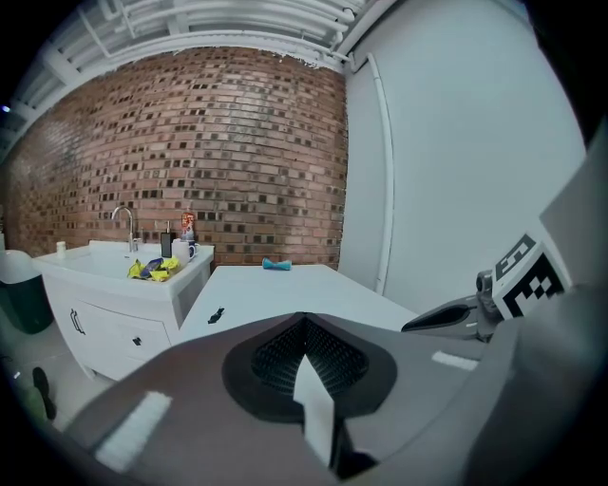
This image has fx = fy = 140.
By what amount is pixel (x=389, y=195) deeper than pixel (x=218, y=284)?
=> 6.4 in
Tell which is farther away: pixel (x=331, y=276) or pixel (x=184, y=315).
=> pixel (x=331, y=276)
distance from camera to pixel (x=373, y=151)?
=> 28.0 in
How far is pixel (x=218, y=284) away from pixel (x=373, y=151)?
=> 40.2 in
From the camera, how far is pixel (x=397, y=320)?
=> 12.6 in
